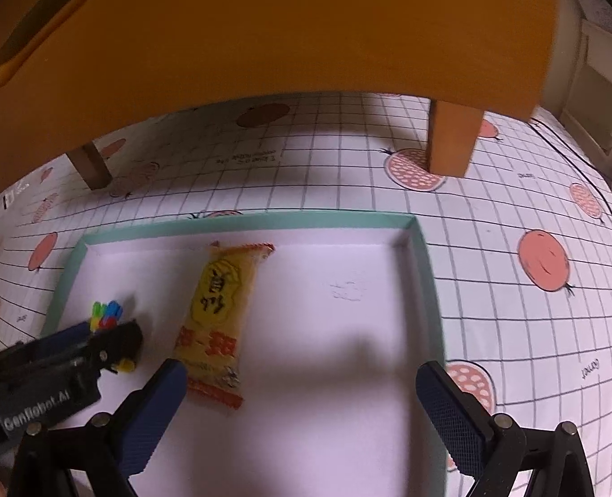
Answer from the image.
checking depth order, the tray at pixel (339, 345) or the fruit-print tablecloth at pixel (519, 215) nearer the camera? Tell me briefly.

The tray is in front.

The spot at pixel (224, 492) is how far from the camera, in metres? Tell me briefly.

Its depth is about 0.105 m.

I'm wondering how far the spot at pixel (184, 234) is from the tray at pixel (339, 345). (Unit: metres) Tell me briefly.

approx 0.141 m

Distance of the spot at pixel (184, 234) from camera < 0.09 m? Yes or no?

No

whether the toy at pixel (108, 314) is farther from the viewer than the spot at pixel (460, 406)
Yes or no?

Yes

Depth reading at the spot at pixel (306, 161), in metres? Tell me briefly.

0.266 m or so.

Determine whether the spot at pixel (310, 404) or the spot at pixel (444, 105) is closer to the camera. Tell me briefly.

The spot at pixel (310, 404) is nearer.

How far does the camera sit from the spot at pixel (416, 264), in metres? Tell me briefly.

0.170 m.

